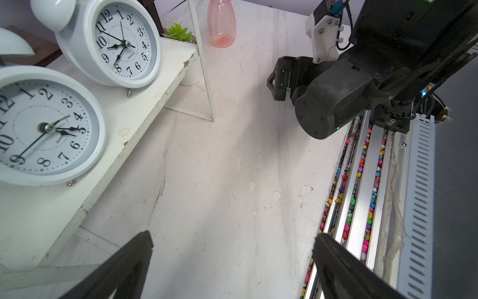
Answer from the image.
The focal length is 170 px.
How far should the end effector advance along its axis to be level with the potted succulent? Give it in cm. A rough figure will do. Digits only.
37
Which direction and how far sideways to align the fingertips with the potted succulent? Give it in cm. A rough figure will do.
left 12
